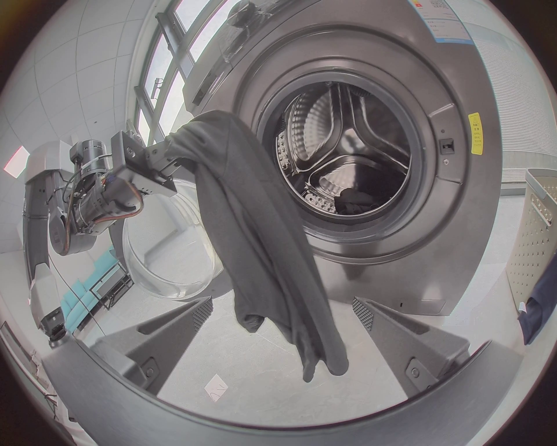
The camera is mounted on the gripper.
**If you measured straight from the spot at (354, 351) to the spot at (165, 114) with a ruler, what would you get? (Unit: millimeters) Leave out the unit.**
2969

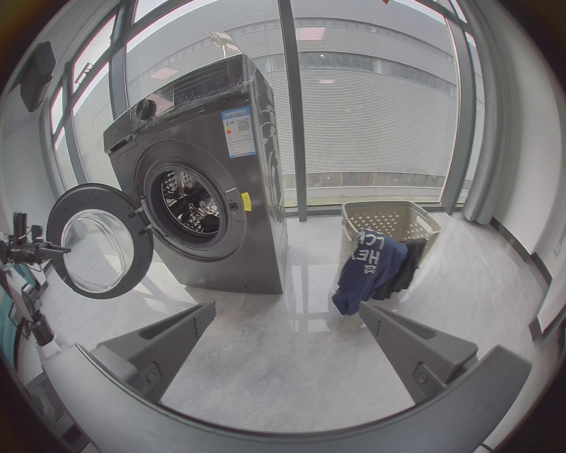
**If you measured straight from the spot at (404, 224) to the spot at (396, 253) with a ruler, what would you get? (Unit: millimeters) Leave out the unit.**
353

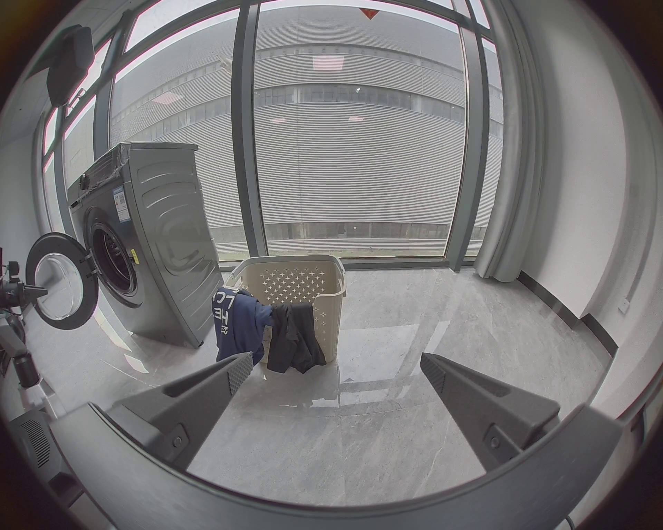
**If you measured straight from the spot at (281, 214) to the spot at (250, 341) with a ruler, what would you get? (Unit: millimeters) Leave out the unit.**
925

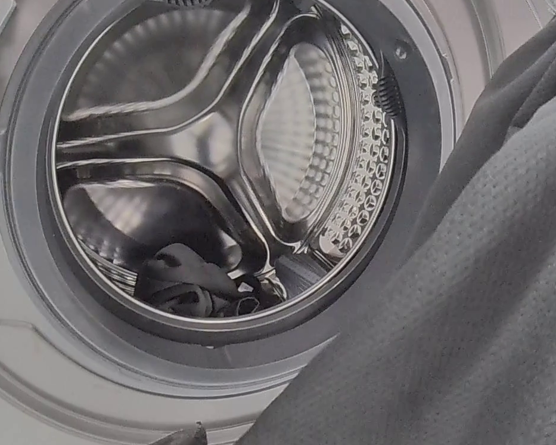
**If you measured straight from the spot at (303, 144) to the spot at (317, 179) with a ruler, what would you get? (Unit: millimeters) Leave out the unit.**
67

